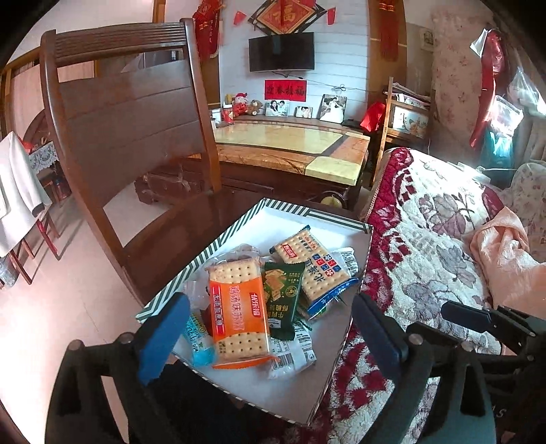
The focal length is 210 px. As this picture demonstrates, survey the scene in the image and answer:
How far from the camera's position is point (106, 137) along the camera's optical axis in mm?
263

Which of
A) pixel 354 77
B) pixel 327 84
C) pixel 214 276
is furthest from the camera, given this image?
pixel 327 84

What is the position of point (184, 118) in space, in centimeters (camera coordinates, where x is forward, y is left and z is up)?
(39.9, 19.8, 26.9)

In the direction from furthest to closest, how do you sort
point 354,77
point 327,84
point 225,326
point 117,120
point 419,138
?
point 327,84
point 354,77
point 419,138
point 117,120
point 225,326

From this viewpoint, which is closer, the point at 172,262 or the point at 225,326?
the point at 225,326

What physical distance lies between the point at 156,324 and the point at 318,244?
0.23m

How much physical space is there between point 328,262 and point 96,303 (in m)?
1.09

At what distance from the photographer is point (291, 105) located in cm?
188.1

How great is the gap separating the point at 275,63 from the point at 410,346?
230.9 centimetres

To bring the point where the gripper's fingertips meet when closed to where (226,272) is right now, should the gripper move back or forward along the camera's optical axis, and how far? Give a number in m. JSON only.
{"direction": "forward", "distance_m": 0.094}

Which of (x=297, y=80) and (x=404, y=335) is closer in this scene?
(x=404, y=335)

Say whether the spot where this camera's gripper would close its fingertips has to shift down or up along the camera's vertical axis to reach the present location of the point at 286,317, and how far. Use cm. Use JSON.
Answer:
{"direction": "down", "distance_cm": 5.4}

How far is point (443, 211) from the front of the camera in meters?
0.43

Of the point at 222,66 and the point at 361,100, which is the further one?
the point at 222,66

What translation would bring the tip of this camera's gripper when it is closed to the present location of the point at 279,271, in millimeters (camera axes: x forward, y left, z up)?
(124, -12, -10)

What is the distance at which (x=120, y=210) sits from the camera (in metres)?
1.33

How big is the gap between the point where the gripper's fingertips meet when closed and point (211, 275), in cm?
11.4

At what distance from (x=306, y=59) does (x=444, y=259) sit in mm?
2004

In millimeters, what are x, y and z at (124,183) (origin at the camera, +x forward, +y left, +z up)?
(324, 281, 99)

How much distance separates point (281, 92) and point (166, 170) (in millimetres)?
1571

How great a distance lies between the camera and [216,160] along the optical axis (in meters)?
0.50

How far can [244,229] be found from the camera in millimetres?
381

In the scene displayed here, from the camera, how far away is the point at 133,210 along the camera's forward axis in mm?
1311

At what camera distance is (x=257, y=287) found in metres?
0.21

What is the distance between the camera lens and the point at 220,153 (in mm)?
766

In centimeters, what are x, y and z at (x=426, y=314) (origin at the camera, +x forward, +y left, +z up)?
(22.8, -22.9, -11.6)

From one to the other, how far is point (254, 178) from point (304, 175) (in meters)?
0.20
